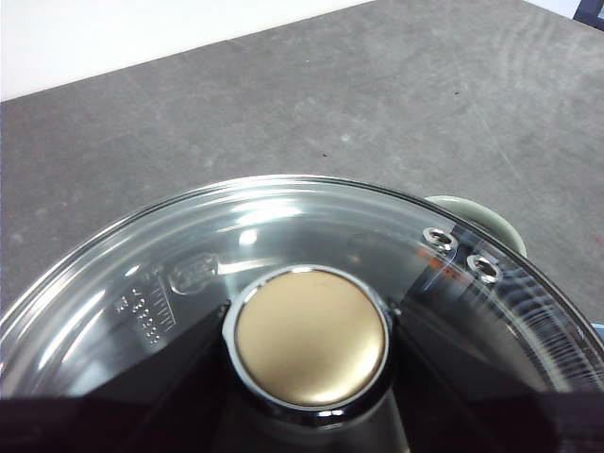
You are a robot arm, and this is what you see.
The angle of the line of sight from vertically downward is 41°.
